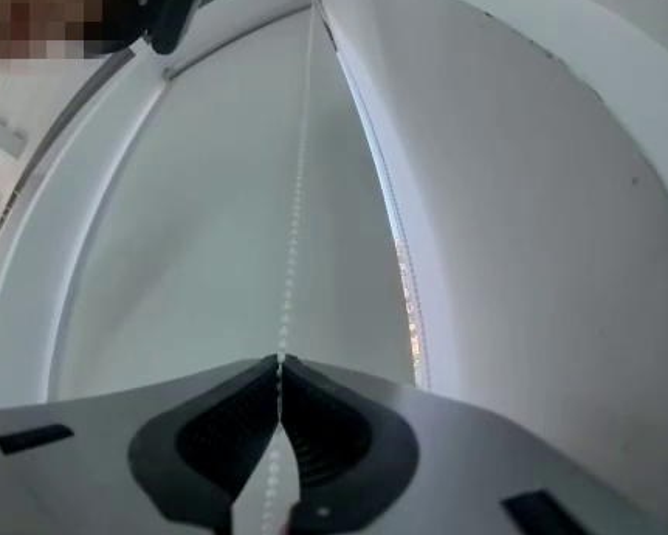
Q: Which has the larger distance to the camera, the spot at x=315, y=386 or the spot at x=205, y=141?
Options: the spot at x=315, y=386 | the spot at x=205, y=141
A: the spot at x=205, y=141
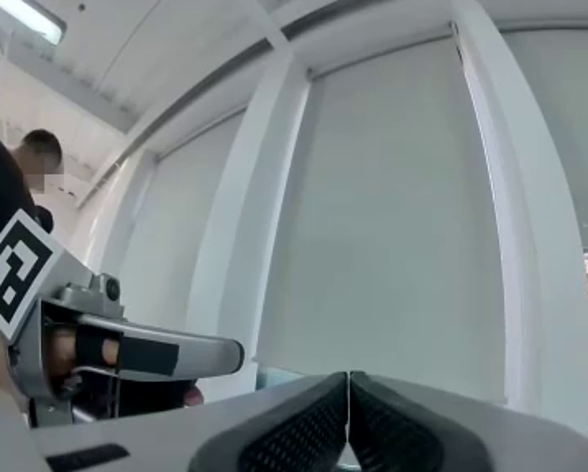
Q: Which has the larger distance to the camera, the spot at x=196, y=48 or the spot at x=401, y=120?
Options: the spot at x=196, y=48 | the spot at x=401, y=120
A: the spot at x=196, y=48
